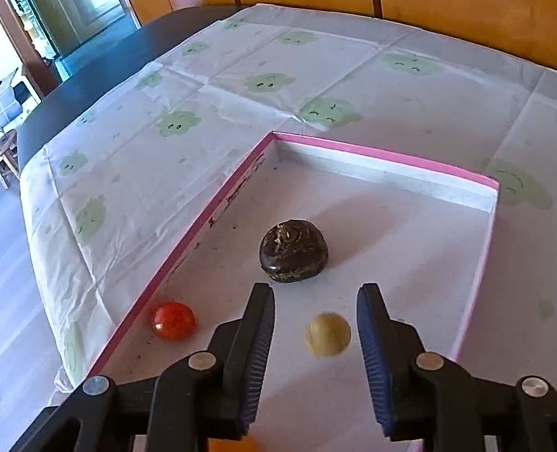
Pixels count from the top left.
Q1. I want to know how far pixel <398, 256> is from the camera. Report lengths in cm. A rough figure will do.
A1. 22 cm

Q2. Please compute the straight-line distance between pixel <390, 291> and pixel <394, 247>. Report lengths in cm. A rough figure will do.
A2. 3 cm

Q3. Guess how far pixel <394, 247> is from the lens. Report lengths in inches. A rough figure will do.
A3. 9 in

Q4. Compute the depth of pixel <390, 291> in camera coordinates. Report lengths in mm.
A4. 211 mm

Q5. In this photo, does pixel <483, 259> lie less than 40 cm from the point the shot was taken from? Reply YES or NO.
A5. YES

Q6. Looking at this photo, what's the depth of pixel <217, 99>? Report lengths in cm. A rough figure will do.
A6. 41 cm

